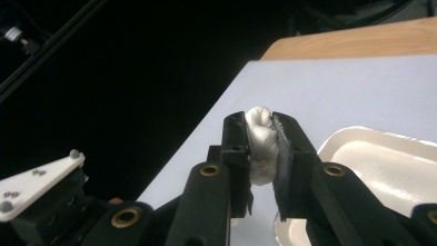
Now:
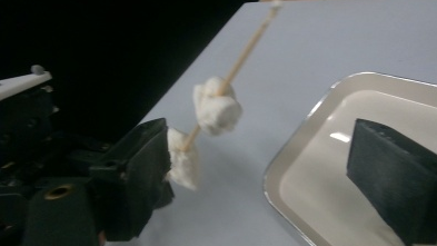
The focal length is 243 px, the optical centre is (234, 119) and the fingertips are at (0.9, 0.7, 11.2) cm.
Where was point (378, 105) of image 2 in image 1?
[367, 154]
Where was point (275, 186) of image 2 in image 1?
[284, 230]
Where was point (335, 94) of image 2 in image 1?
[330, 145]
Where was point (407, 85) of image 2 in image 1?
[387, 137]
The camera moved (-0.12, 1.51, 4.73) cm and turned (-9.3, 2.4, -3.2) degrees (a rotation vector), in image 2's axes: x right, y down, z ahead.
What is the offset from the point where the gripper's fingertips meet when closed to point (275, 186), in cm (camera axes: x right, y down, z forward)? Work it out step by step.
Match in image 1: (284, 230)
Lens distortion: small
With the camera's turn undone = (284, 230) rotated by (9.3, -2.4, 3.2) degrees = (266, 187)
Disparity in x = 266 − 275 = -9 px, too small to triangulate
Depth ≈ 22.1 cm
Right of the camera = (x − centre x) × depth ÷ focal length = (275 − 234) × 22.1 ÷ 243 = 3.7 cm
Down from the camera = (y − centre y) × depth ÷ focal length = (186 − 119) × 22.1 ÷ 243 = 6.1 cm
Offset = (right, down, depth) − fingertips = (3.7, 6.1, 22.1) − (0.9, 0.7, 11.2) = (2.8, 5.4, 10.9) cm
Between the fingers? no
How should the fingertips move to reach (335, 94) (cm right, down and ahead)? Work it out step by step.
Match in image 1: (330, 145)
Lens distortion: small
With the camera's turn undone = (330, 145) rotated by (9.3, -2.4, 3.2) degrees = (317, 110)
Disparity in x = 317 − 335 = -18 px
Pixels from centre = 317 − 234 = 83 px
Depth = (focal length × move right − pixels from centre × move ahead) ÷ disparity = (243 × (-0.12) − 83 × 4.73) ÷ (-18) = (-29.16 − 392.59) ÷ (-18) = -421.75 ÷ (-18) = 23.4 cm
Right of the camera = (x − centre x) × depth ÷ focal length = (335 − 234) × 23.4 ÷ 243 = 9.7 cm
Down from the camera = (y − centre y) × depth ÷ focal length = (94 − 119) × 23.4 ÷ 243 = -2.4 cm
Offset = (right, down, depth) − fingertips = (9.7, -2.4, 23.4) − (0.9, 0.7, 11.2) = (8.8, -3.1, 12.2) cm
Between the fingers? no
